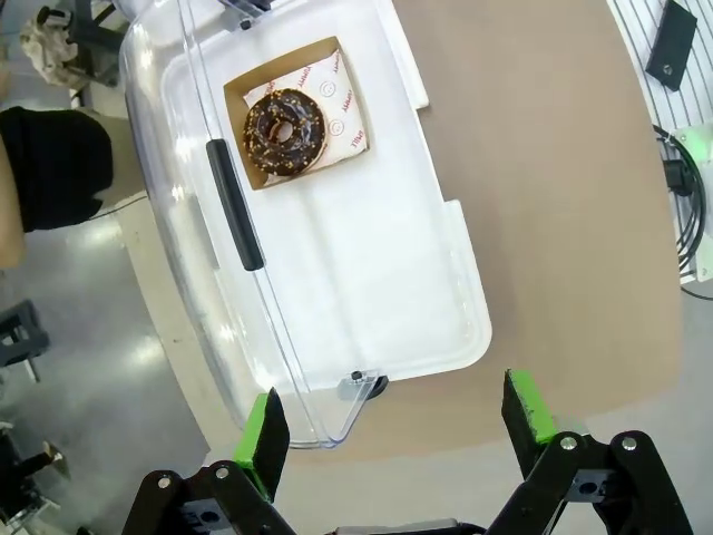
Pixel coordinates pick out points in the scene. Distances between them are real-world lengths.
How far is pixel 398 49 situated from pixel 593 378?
1.475 feet

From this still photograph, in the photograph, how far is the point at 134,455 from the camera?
5.785 feet

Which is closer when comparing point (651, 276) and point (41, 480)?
point (651, 276)

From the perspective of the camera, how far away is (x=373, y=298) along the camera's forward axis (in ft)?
1.402

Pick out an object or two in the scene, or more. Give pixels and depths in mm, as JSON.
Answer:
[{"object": "chocolate donut", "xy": [285, 130], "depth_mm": 402}]

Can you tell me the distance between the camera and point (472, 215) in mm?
414

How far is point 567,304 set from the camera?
0.421 m

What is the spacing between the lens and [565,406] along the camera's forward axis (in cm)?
44.7

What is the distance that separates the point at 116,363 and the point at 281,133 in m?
1.662

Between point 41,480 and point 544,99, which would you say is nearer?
point 544,99

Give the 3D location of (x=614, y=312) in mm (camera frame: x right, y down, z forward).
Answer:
(321, 44, 415)

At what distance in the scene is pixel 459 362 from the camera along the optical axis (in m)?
0.426

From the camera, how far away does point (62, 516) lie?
9.002 ft

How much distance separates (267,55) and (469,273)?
321mm

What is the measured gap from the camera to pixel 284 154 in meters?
0.403

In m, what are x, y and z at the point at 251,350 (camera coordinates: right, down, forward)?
(-0.116, 0.089, 0.469)

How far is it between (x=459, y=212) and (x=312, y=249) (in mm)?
157
